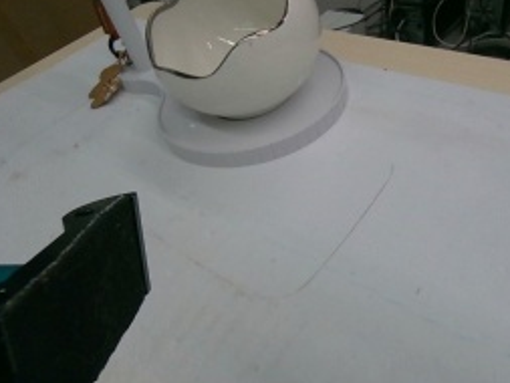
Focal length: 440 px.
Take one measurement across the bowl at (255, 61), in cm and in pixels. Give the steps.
Real size ~ 12.8 cm
Opposite edges: (154, 67), (316, 13)
Apparent size = sqrt((316 - 154)**2 + (67 - 13)**2) = 171 px
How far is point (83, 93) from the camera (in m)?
0.468
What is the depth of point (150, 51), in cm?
33.3
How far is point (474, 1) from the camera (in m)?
1.556
